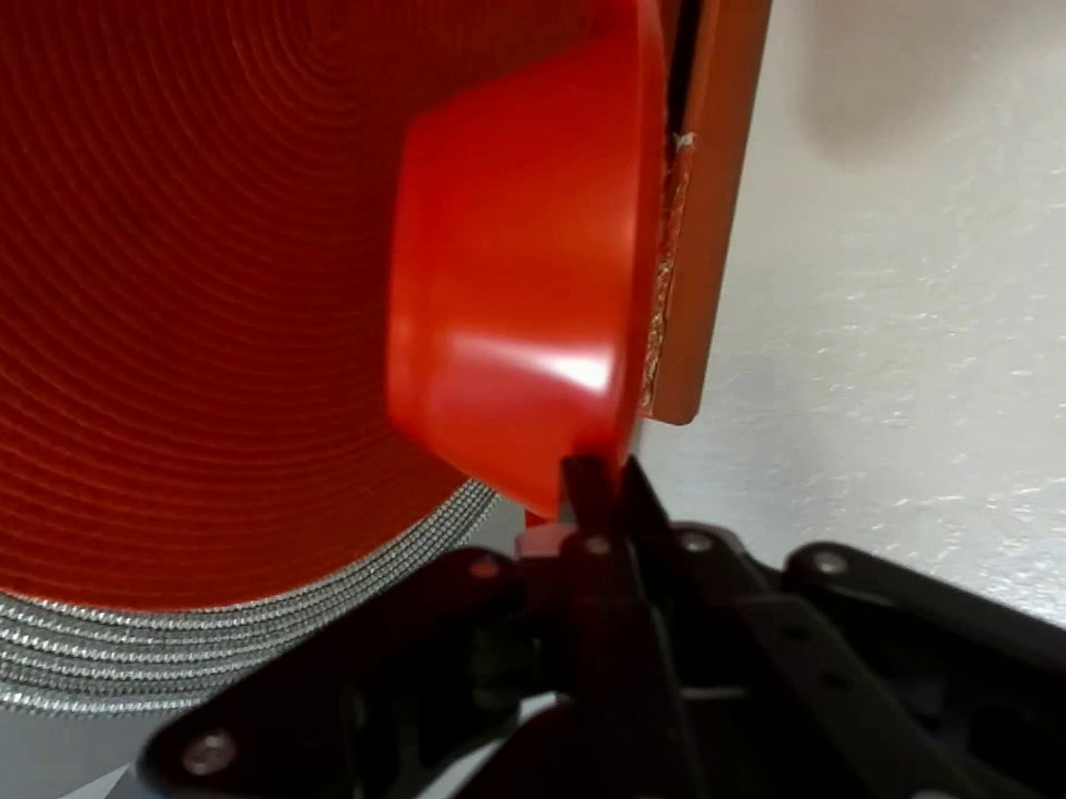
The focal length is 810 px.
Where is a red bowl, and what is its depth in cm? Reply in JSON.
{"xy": [530, 168], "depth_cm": 16.3}
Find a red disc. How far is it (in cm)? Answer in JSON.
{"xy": [71, 184], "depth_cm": 20.0}
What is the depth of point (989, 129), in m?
0.371
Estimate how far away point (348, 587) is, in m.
0.324
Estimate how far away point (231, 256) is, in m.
0.239
